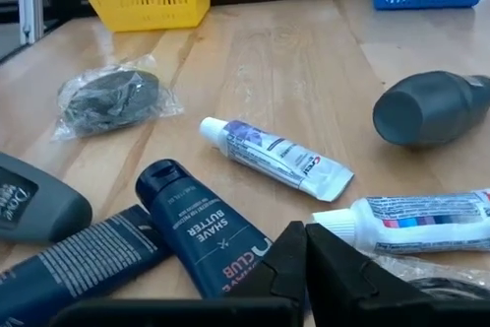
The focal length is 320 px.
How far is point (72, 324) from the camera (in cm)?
3.6
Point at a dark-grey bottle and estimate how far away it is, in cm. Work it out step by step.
Position in the image: (431, 106)
Endpoints: (434, 71), (434, 145)
Apparent size = 145 - 71 = 74 px
Actual size ≈ 4.3 cm
Distance from the camera = focal length · actual size / apparent size = 320 · 4.3 / 74 = 18.6 cm
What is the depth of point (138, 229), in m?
0.162
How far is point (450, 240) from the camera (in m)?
0.142
